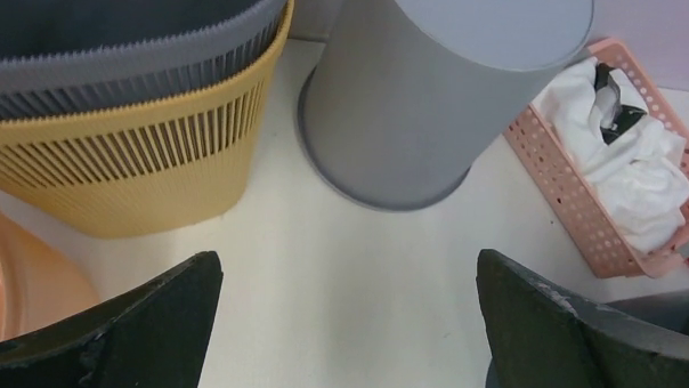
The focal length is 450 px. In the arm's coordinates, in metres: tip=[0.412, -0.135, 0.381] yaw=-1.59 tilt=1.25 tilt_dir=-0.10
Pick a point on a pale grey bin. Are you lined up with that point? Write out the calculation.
Pale grey bin: pixel (459, 21)
Going straight down, the gripper lands at: (275, 338)
Gap right in the image ≈ 0.105 m
Gap up in the image ≈ 0.204 m
Image right, in the arm's axes = (cos(yaw), sin(yaw)) = (cos(-1.59), sin(-1.59)) = (-0.019, -1.000)
Image up, in the arm's axes = (-sin(yaw), cos(yaw)) = (1.000, -0.019)
Move = gap right × image right + gap up × image up = 0.105 × (-0.019, -1.000) + 0.204 × (1.000, -0.019) = (0.202, -0.109) m
Target = tip + move = (0.412, -0.135) + (0.202, -0.109) = (0.614, -0.244) m
Length of the move = √(0.202² + (-0.109)²) = 0.230 m
Lined up (within 0.02 m)? 0.230 ≥ 0.02, so no
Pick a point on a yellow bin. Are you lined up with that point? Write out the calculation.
Yellow bin: pixel (157, 166)
Going straight down, the gripper lands at: (275, 338)
Gap right in the image ≈ -0.097 m
Gap up in the image ≈ 0.095 m
Image right, in the arm's axes = (cos(yaw), sin(yaw)) = (cos(-1.59), sin(-1.59)) = (-0.019, -1.000)
Image up, in the arm's axes = (-sin(yaw), cos(yaw)) = (1.000, -0.019)
Move = gap right × image right + gap up × image up = -0.097 × (-0.019, -1.000) + 0.095 × (1.000, -0.019) = (0.097, 0.095) m
Target = tip + move = (0.412, -0.135) + (0.097, 0.095) = (0.509, -0.040) m
Length of the move = √(0.097² + 0.095²) = 0.136 m
Lined up (within 0.02 m)? 0.136 ≥ 0.02, so no
